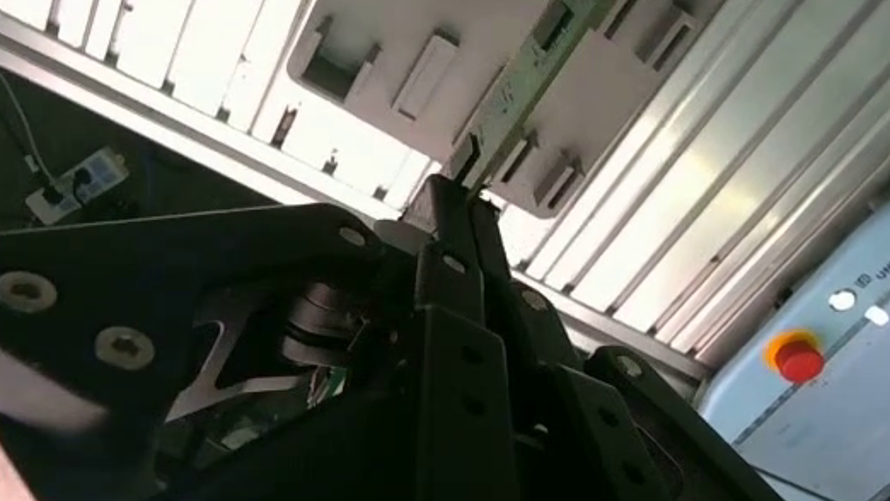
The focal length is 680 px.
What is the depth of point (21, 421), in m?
0.068
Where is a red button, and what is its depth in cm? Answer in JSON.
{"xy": [798, 362], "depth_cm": 46.0}
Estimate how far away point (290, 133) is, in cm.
46.1
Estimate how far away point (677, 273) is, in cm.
50.1
